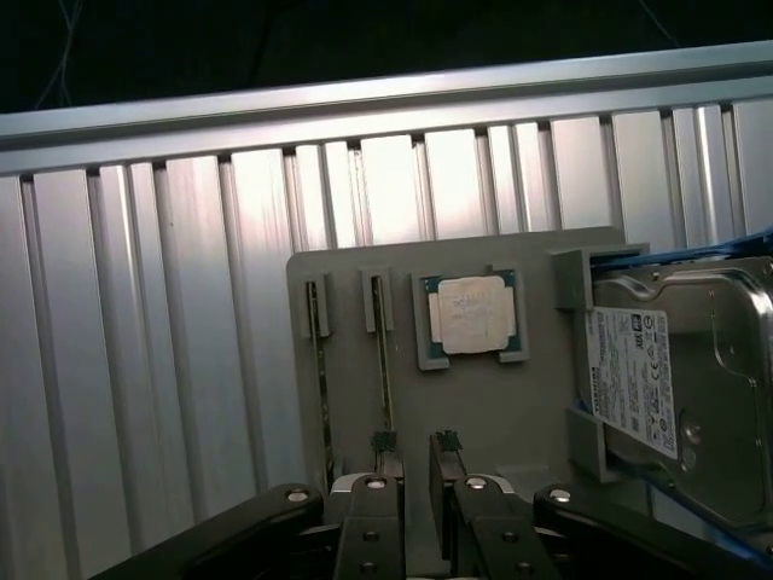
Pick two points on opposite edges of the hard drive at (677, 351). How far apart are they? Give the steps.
Physical size ≈ 9.7 cm
Edges: (677, 264), (677, 496)
Size in the image = 496 − 264 = 232 px
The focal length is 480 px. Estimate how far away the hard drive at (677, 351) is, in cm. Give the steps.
Distance from the camera = focal length × physical size / size in the image = 480 × 9.7 / 232 = 20.1 cm
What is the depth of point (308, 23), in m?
1.101
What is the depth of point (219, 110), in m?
0.289
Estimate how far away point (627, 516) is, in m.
0.091
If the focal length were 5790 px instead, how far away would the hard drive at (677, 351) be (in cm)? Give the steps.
Distance from the camera = focal length × physical size / size in the image = 5790 × 9.7 / 232 = 242.1 cm
